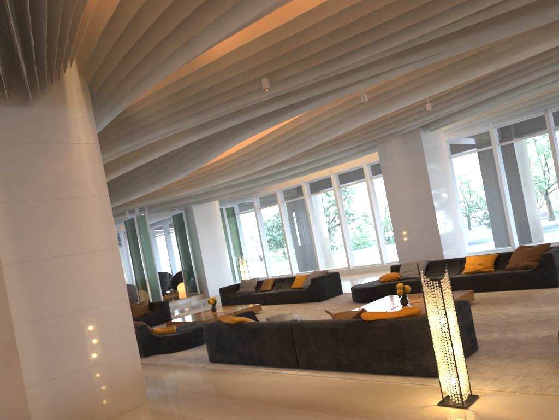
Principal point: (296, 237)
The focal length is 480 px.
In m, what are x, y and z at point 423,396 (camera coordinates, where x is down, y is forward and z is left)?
(1.40, 4.30, -1.13)

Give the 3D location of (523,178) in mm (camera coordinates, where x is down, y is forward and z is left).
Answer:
(-1561, 12618, -5916)

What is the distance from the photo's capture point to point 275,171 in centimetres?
1359

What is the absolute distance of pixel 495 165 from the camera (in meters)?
13.1

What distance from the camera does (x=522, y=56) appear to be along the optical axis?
698cm

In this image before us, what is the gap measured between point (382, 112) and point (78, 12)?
576 centimetres

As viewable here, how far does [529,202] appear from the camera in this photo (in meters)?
12.6

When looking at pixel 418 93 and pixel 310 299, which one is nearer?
pixel 418 93

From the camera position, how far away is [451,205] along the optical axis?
1219cm

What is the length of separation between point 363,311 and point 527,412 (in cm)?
213

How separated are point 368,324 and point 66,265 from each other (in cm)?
333

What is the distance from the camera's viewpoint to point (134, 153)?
9060 millimetres

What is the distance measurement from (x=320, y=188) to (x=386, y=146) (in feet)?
17.4

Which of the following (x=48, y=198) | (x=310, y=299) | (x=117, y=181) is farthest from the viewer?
(x=117, y=181)

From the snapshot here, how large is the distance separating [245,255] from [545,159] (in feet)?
39.7

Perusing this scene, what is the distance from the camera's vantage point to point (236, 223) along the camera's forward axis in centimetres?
2017

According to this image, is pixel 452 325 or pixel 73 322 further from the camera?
pixel 73 322

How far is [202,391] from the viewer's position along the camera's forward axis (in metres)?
5.80

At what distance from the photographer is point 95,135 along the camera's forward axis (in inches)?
225

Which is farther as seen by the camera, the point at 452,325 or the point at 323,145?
the point at 323,145

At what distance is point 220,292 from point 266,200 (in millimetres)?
6301

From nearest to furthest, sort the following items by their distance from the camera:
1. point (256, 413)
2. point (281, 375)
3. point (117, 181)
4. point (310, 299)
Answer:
1. point (256, 413)
2. point (281, 375)
3. point (310, 299)
4. point (117, 181)

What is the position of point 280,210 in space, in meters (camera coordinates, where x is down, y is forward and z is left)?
(-1.06, 18.46, 0.61)
